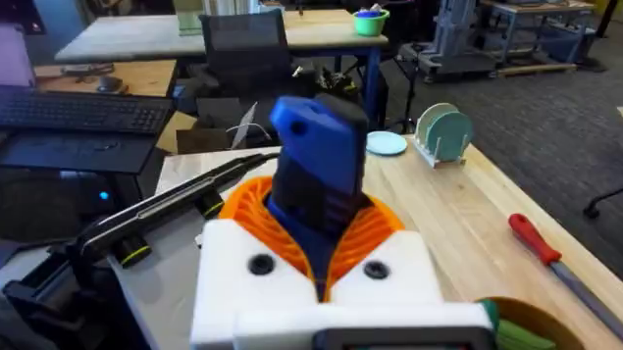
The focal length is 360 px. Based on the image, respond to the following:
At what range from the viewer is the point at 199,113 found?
49.47 inches

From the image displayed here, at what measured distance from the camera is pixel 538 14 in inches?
145.69

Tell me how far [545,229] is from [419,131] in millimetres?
339

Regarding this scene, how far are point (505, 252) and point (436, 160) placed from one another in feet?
0.91

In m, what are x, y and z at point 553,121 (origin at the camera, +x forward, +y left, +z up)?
(3.079, -2.102, 0.469)

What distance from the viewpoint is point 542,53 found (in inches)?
173.92

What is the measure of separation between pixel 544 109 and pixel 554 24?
1852 mm

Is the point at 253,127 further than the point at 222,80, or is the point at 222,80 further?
the point at 222,80

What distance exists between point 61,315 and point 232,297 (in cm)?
27.9

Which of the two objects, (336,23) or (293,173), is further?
(336,23)

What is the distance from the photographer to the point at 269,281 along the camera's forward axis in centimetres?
11.0

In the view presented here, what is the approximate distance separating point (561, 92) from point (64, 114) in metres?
4.21

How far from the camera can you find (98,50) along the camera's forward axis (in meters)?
1.99

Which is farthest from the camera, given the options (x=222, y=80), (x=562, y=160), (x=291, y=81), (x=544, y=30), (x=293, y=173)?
(x=544, y=30)

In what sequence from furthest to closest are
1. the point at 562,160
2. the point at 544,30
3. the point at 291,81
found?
the point at 544,30
the point at 562,160
the point at 291,81

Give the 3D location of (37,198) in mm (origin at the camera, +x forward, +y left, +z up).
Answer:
(2121, 1606, -138)

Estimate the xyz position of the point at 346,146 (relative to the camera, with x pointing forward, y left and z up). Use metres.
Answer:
(0.143, -0.014, 0.011)

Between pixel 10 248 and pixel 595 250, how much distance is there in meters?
2.33

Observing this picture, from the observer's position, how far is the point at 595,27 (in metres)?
5.22

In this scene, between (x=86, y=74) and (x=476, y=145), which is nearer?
(x=86, y=74)

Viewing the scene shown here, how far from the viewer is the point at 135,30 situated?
7.715 feet

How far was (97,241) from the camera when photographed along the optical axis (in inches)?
8.61

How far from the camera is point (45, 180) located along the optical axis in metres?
2.27
